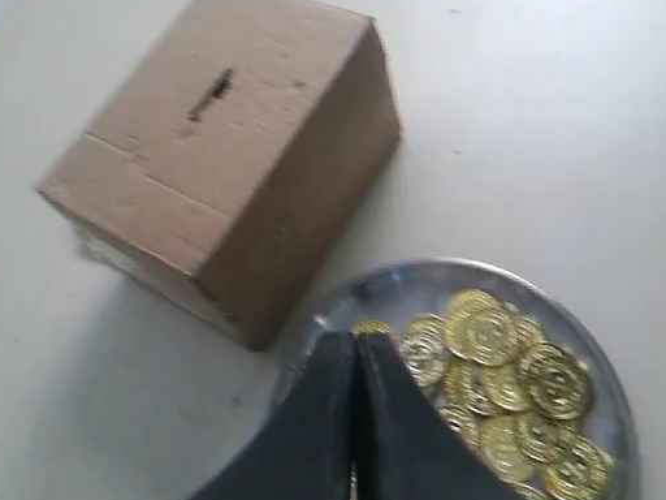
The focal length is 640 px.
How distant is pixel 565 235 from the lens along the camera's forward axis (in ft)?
1.319

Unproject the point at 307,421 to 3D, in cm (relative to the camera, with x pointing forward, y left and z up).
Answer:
(8.6, 0.3, -2.2)

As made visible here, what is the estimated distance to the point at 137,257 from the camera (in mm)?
367

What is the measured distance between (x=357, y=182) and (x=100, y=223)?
0.165m

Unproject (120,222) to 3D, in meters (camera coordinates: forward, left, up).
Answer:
(0.359, 0.117, 0.016)

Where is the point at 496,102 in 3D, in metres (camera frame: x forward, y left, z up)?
(0.462, -0.120, 0.108)

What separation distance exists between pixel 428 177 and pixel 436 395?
153 millimetres

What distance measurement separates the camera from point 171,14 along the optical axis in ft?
1.982

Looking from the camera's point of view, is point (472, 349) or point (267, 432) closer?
point (267, 432)

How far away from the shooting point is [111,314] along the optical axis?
0.468 m

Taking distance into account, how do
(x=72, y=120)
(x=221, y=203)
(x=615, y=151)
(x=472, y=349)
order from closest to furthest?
(x=221, y=203) < (x=472, y=349) < (x=615, y=151) < (x=72, y=120)

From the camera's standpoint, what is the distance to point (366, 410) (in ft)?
0.307

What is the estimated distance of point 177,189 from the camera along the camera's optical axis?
359 mm

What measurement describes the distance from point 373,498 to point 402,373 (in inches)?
0.94

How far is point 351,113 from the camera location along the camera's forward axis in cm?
39.4

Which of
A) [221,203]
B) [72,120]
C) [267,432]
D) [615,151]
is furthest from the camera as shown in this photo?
[72,120]

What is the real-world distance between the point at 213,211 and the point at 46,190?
0.115m

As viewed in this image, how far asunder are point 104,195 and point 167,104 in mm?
67

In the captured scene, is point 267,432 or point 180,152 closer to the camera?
point 267,432

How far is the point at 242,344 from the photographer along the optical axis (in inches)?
16.39

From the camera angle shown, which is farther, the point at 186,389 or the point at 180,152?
the point at 186,389

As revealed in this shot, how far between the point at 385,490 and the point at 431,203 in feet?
1.235

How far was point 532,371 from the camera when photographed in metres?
0.363
